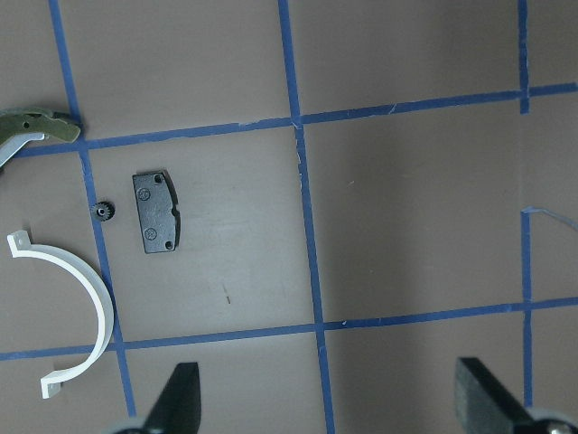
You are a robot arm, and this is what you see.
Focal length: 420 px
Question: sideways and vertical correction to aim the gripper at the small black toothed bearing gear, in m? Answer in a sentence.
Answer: The sideways and vertical offset from the gripper's axis to the small black toothed bearing gear is 0.224 m left and 0.032 m up.

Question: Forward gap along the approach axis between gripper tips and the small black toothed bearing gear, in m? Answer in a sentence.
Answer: In the gripper's forward direction, the gap from the tips to the small black toothed bearing gear measures 0.309 m.

